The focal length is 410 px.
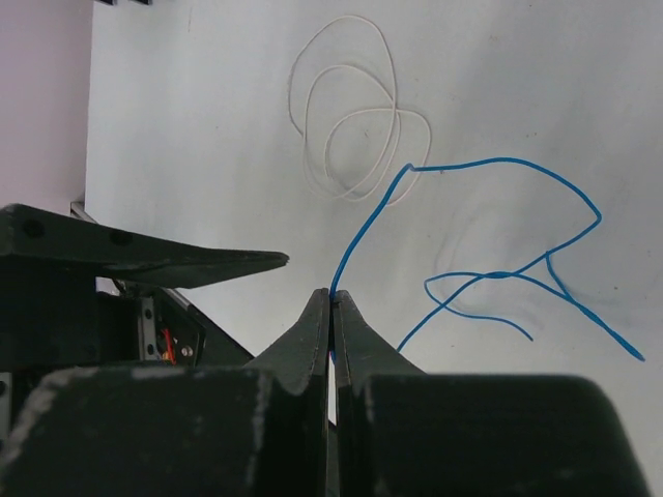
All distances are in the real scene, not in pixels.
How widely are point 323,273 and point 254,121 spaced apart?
16.4 cm

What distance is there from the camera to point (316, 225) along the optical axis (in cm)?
35.9

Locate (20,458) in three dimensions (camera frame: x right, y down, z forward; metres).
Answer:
(-0.024, 0.015, 0.030)

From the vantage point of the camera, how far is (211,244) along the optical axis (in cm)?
45.9

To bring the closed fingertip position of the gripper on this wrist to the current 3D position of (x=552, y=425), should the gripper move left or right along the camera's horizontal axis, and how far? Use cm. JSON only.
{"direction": "right", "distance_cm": 1.8}

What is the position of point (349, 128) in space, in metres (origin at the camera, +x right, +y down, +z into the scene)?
(0.011, -0.098, 0.324)

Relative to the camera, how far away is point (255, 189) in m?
0.403

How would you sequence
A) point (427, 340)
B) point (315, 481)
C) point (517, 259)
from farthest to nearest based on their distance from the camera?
point (427, 340) → point (517, 259) → point (315, 481)

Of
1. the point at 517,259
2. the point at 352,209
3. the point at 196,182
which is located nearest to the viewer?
the point at 517,259

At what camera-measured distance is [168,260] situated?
18.9 centimetres

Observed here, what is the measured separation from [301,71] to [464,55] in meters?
0.145

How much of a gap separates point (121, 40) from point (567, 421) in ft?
2.143

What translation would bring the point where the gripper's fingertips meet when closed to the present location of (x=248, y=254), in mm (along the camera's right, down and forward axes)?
(-44, -15, 57)

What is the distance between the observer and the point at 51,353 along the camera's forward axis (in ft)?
0.542

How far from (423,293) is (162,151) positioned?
1.243 ft

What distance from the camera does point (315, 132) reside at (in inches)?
13.66

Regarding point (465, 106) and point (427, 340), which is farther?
point (427, 340)

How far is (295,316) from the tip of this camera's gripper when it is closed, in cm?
24.7

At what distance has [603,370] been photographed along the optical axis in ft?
0.769

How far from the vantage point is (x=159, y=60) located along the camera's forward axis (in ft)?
1.583

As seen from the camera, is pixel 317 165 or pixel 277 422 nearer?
pixel 277 422

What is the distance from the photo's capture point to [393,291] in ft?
1.043

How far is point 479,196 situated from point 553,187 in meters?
0.045

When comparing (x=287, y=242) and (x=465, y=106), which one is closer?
(x=465, y=106)

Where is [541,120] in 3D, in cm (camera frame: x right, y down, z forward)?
(12.2, -7.8, 23.9)

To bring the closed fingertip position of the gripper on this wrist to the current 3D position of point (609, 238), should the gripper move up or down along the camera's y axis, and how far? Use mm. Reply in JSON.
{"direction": "up", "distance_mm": 24}

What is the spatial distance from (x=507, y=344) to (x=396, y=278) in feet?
0.300
